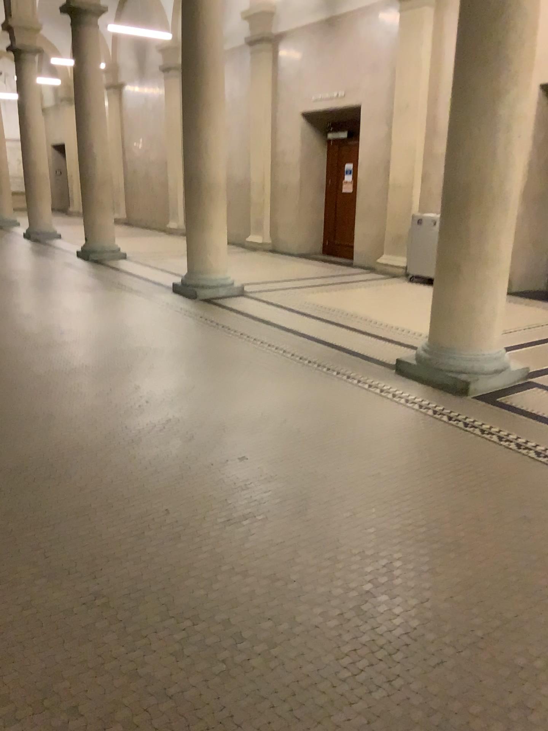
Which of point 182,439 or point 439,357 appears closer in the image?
point 182,439

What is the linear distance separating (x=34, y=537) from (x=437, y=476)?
6.38ft

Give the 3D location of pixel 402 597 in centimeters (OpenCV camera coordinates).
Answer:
(48, 88, 224)

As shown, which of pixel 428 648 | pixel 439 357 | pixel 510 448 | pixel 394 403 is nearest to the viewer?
pixel 428 648

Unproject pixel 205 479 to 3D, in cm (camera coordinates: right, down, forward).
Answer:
(-34, 62, 305)

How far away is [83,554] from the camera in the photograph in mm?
2436

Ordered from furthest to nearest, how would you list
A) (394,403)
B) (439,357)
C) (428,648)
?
(439,357)
(394,403)
(428,648)

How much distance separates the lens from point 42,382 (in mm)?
4352

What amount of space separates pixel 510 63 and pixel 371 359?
2.33 m

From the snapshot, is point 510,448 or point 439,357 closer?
point 510,448

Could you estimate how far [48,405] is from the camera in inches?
155

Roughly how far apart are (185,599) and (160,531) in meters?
0.47

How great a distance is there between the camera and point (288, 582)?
7.54ft

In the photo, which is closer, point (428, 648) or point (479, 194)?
point (428, 648)

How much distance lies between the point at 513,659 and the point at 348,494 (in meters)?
1.13

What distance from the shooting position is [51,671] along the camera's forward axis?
1867 millimetres

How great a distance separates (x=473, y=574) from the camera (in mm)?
2365

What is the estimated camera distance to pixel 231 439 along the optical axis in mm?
3514

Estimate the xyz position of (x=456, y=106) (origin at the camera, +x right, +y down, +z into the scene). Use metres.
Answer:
(1.25, -1.71, 4.12)

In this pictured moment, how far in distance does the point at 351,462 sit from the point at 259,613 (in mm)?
1286

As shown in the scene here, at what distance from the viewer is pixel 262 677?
186cm

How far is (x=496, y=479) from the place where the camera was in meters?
3.11

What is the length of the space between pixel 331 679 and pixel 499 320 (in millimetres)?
3339
